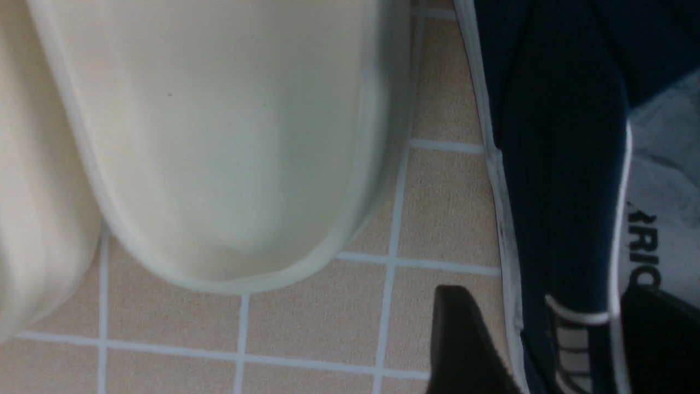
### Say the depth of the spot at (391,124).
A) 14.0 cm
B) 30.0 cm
A)

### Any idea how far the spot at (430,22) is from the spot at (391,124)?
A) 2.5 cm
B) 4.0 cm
B)

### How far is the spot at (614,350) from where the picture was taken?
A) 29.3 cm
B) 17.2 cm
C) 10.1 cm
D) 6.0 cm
C)

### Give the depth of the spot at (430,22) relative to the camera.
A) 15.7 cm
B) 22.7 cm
A)

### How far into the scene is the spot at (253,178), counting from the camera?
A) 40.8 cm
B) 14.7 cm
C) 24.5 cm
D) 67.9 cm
B)

